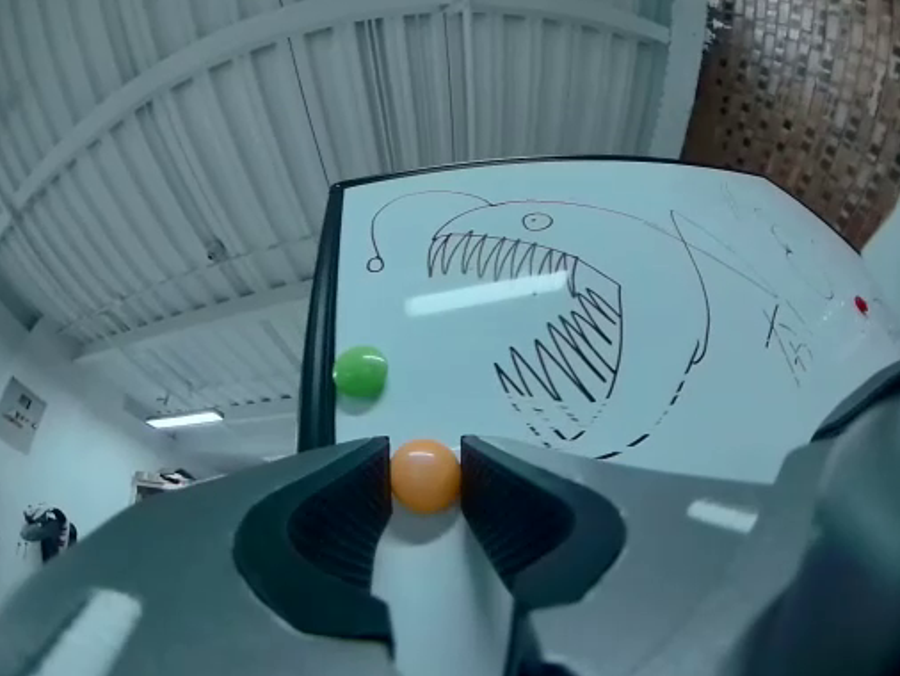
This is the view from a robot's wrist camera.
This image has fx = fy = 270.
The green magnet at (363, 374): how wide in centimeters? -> 2.8 centimetres.
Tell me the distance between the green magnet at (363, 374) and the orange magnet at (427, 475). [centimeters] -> 5.8 centimetres.
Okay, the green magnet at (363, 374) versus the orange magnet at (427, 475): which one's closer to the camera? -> The orange magnet.
